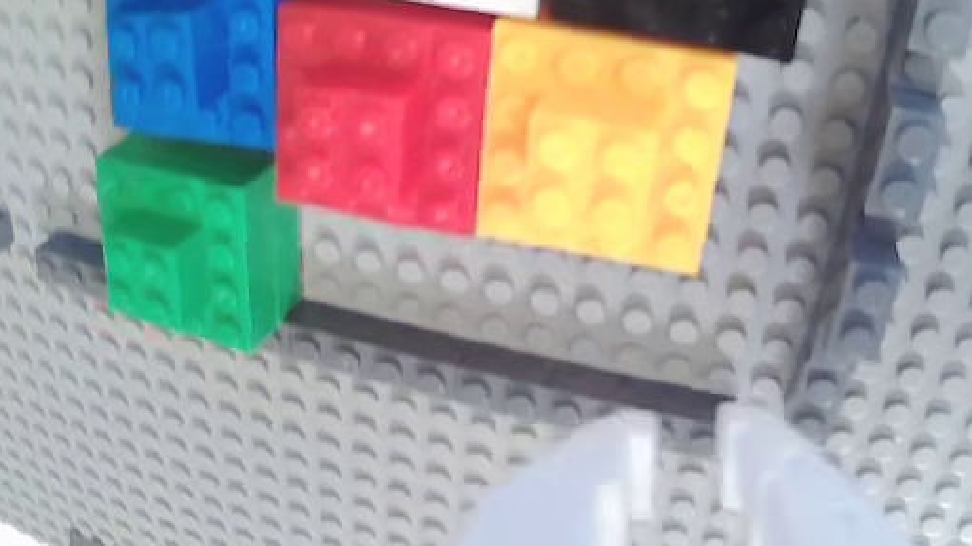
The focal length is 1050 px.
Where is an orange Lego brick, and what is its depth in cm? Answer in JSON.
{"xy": [605, 124], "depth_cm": 12.7}
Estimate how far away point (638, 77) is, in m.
0.13
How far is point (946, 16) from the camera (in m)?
0.12
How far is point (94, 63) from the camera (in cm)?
16.9
